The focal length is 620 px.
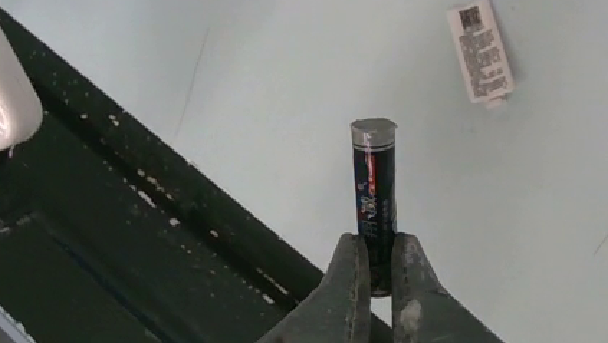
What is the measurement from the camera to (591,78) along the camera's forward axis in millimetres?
297

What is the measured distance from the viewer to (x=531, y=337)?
11.69 inches

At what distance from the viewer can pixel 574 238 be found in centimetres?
29.3

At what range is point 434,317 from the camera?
0.089m

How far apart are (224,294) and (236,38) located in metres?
0.153

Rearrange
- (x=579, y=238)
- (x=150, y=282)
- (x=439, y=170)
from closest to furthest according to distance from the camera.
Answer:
(x=579, y=238) → (x=439, y=170) → (x=150, y=282)

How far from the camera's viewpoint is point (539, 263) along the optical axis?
0.980 feet

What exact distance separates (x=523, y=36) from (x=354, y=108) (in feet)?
0.326

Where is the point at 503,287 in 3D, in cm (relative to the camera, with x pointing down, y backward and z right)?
(5.9, -30.5, 10.2)

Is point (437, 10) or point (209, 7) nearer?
point (437, 10)

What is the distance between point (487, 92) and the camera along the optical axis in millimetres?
311

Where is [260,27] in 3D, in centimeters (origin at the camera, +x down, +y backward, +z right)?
(-8.6, -37.5, -2.4)

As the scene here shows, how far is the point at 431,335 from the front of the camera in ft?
0.274

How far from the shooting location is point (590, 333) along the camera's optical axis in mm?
286

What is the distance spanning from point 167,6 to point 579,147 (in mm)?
264

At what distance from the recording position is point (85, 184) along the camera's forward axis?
0.412m

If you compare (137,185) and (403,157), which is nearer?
(403,157)

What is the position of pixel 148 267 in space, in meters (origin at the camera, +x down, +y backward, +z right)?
(0.058, -0.387, -0.092)

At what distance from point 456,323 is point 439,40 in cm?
26.6

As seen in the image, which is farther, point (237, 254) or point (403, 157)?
point (237, 254)

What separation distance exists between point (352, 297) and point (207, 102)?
0.978 feet

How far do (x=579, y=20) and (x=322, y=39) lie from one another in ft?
0.465

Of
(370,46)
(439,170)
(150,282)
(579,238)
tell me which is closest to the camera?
(579,238)
